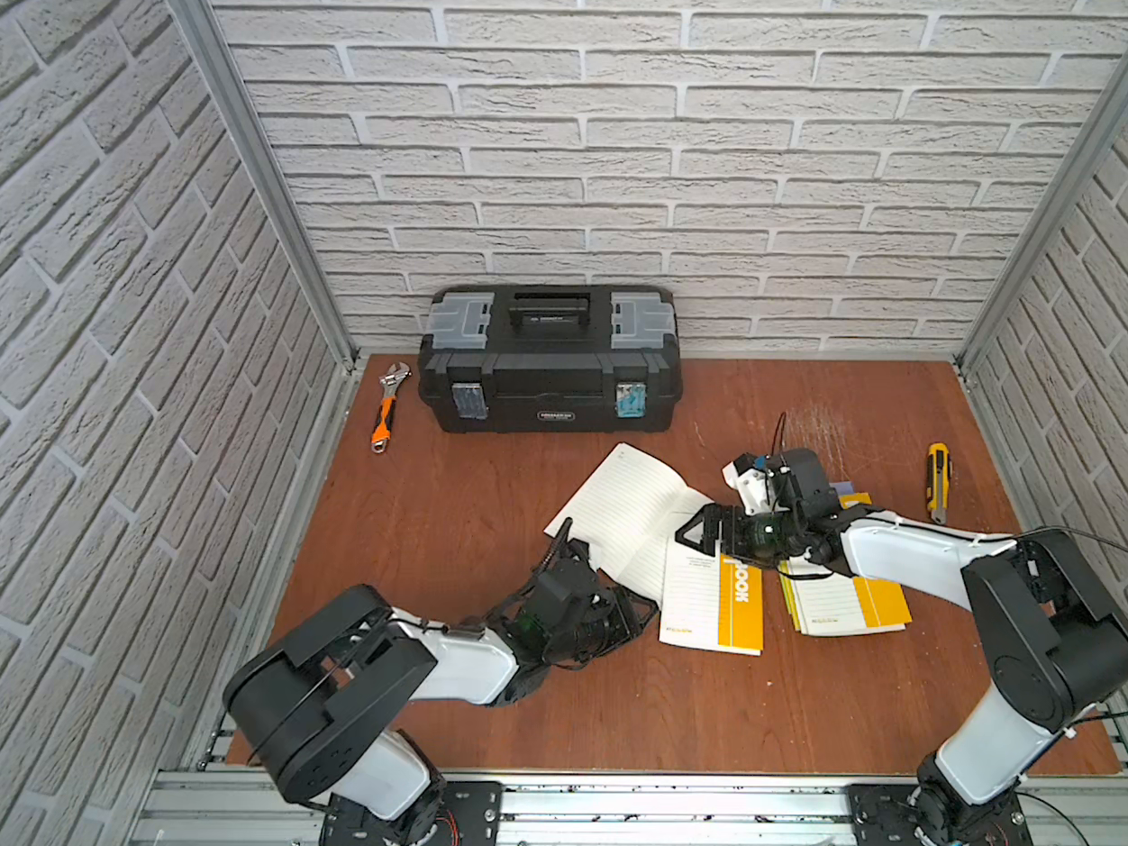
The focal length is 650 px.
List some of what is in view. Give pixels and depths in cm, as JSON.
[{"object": "black plastic toolbox", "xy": [494, 358], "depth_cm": 98.0}, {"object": "orange handled adjustable wrench", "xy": [383, 424], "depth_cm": 110.8}]
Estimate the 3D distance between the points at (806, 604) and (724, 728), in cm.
19.7
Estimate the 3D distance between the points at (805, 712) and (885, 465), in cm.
43.8
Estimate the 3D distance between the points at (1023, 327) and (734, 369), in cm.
49.0
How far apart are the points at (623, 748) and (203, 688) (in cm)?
56.3
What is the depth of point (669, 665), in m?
0.873
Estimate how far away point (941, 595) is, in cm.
57.7
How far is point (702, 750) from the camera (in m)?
0.808
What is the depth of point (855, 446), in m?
1.101
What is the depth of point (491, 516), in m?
1.010
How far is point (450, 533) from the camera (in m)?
0.993
